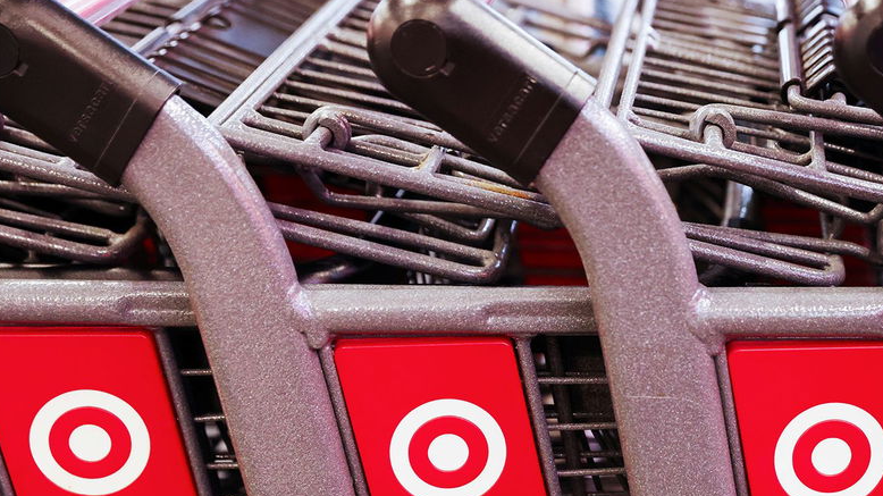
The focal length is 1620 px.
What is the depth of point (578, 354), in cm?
86.7
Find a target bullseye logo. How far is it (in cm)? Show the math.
Pixel: (89, 443)
Endpoints: (31, 429), (148, 456)
Size in the image = √((148 - 31)² + (456 - 429)²) = 120 px
Physical size ≈ 6.3 cm
Distance = focal length × physical size / size in the image = 1620 × 6.3 / 120 = 85.0 cm
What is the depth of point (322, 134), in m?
0.849
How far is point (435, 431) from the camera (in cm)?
83.3
